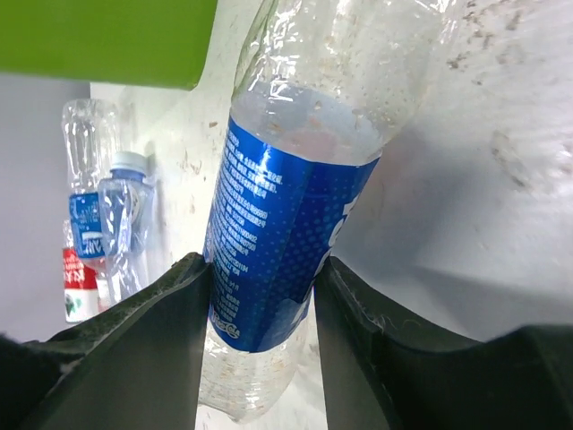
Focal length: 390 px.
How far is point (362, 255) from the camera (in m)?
0.172
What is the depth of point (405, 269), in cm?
15.5
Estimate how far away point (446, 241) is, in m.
0.140
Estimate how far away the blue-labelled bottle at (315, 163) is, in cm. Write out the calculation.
True span ≈ 4.1 cm
Edges: (228, 127), (364, 183)
Span in the image = √((364 - 228)² + (183 - 127)²) = 147 px
Distance = focal length · true span / span in the image = 390 · 4.1 / 147 = 10.9 cm
